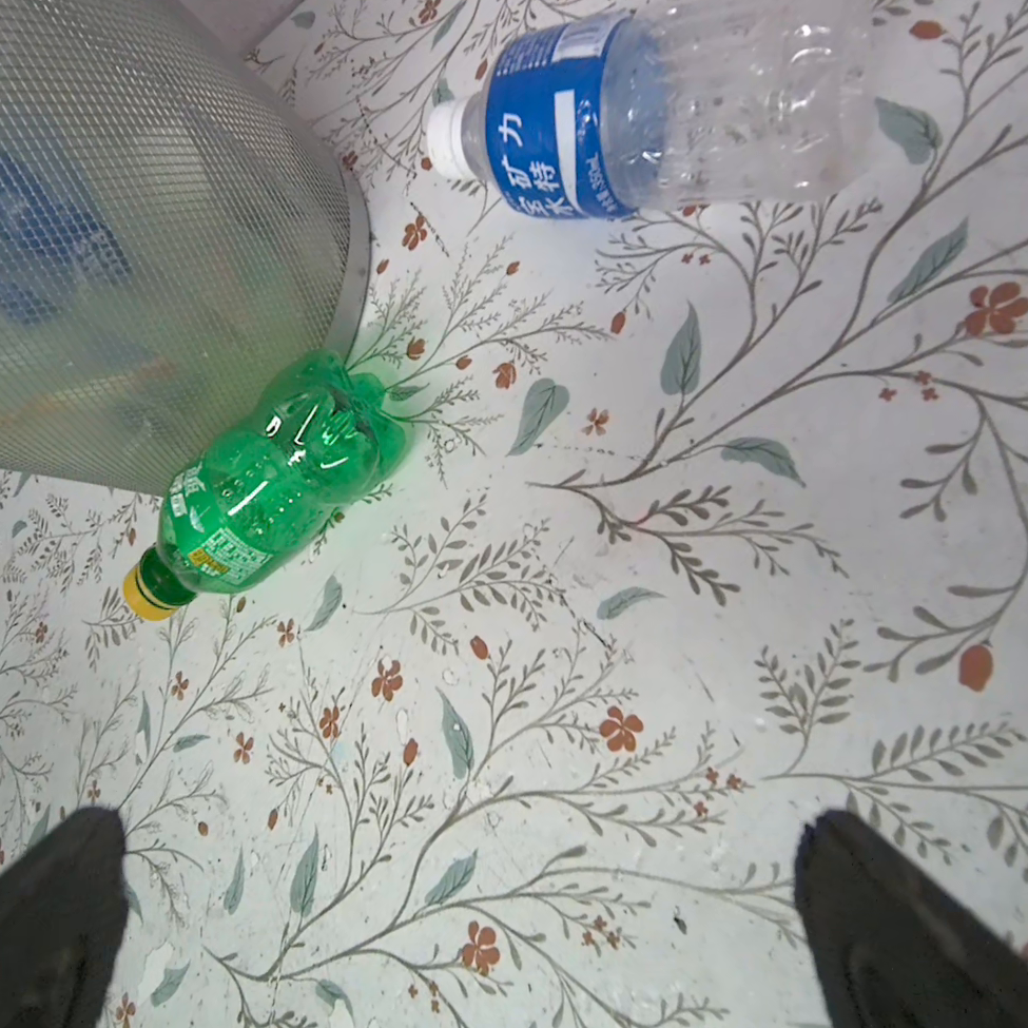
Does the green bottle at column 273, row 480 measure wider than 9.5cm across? nope
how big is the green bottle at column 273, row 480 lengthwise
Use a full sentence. At full length, the green bottle at column 273, row 480 measures close to 15.3cm.
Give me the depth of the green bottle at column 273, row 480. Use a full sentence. The estimated depth of the green bottle at column 273, row 480 from the camera is 29.4cm.
